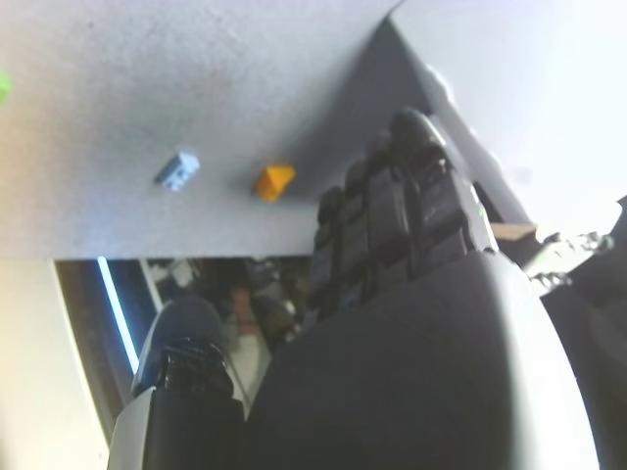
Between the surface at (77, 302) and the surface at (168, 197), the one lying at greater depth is the surface at (77, 302).
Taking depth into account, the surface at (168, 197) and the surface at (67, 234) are eighty-eight millimetres apart.
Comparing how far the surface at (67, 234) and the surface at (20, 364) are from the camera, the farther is the surface at (20, 364).
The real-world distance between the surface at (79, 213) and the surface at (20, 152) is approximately eighty-one millimetres.
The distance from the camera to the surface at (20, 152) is one hundred eighty-six millimetres.
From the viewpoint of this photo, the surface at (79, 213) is two hundred fifty-nine millimetres away.
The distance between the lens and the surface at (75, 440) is four hundred seventeen millimetres.
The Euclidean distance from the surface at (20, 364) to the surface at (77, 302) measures one hundred five millimetres.
